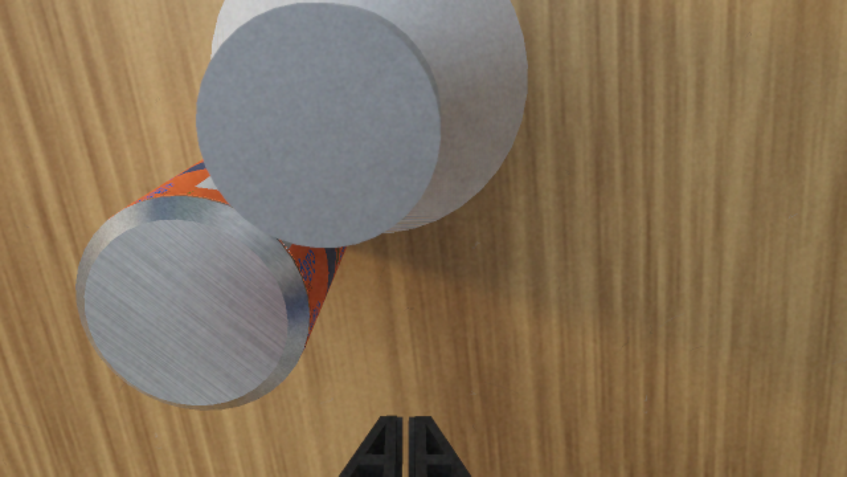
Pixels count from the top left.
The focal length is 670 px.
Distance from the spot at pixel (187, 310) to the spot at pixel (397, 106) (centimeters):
8.8
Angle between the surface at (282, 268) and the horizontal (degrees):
45
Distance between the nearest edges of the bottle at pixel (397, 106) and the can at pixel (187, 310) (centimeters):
0.6
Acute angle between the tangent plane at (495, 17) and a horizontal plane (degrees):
63
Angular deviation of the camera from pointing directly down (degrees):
19
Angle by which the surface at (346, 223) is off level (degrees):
0
